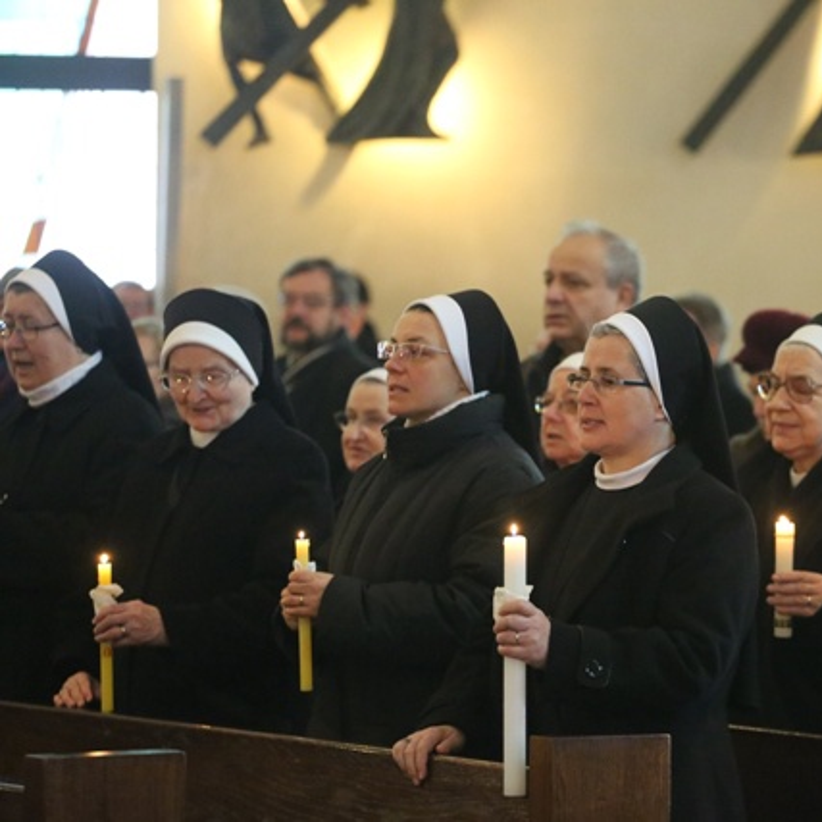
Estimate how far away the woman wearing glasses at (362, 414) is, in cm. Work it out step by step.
Opposite edges: (382, 367), (353, 473)
Physical size ≈ 38.9 cm
Apparent size = √((382 - 353)² + (473 - 367)²) = 110 px
Focal length ≈ 4030 px
Distance from the camera = focal length · physical size / apparent size = 4030 · 38.9 / 110 = 1425.2 cm
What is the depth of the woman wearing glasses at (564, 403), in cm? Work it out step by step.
Opposite edges: (560, 361), (562, 469)
Physical size ≈ 33.6 cm
Apparent size = √((562 - 560)² + (469 - 361)²) = 108 px
Distance from the camera = focal length · physical size / apparent size = 4030 · 33.6 / 108 = 1253.8 cm
